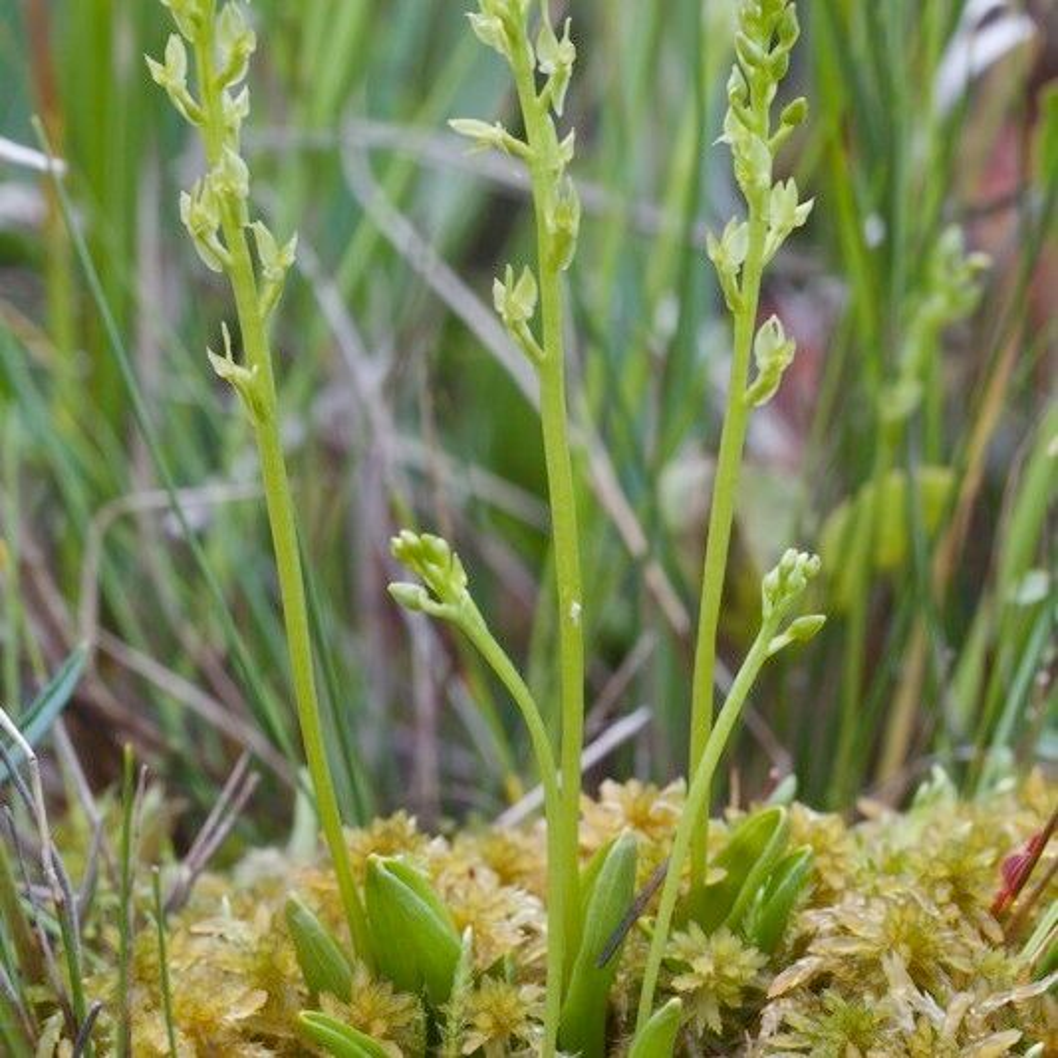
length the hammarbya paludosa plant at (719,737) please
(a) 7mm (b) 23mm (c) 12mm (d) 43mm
d
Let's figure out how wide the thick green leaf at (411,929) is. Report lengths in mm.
7mm
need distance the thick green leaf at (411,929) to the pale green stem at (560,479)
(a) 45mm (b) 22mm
a
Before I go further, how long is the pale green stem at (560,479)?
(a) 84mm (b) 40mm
a
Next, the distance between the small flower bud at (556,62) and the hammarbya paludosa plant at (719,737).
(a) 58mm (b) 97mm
a
